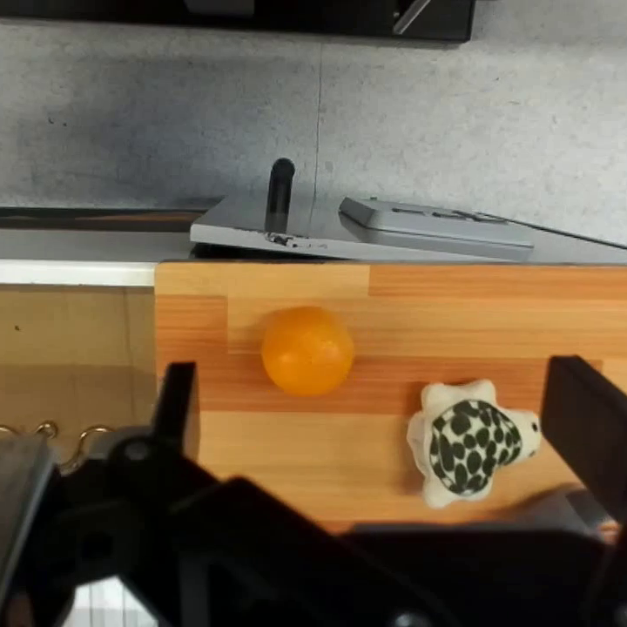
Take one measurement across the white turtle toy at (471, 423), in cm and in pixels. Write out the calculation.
Physical size ≈ 5.3 cm
Endpoints: (462, 384), (488, 495)
Size in the image = √((488 - 462)² + (495 - 384)²) = 114 px
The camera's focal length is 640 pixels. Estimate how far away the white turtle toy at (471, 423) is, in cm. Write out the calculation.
Distance = focal length · physical size / size in the image = 640 · 5.3 / 114 = 29.8 cm
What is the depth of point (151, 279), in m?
0.328
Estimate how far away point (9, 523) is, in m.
0.093
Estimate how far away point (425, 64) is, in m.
0.813
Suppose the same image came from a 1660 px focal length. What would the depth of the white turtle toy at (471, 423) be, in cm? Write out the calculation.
Distance = focal length · physical size / size in the image = 1660 · 5.3 / 114 = 77.2 cm
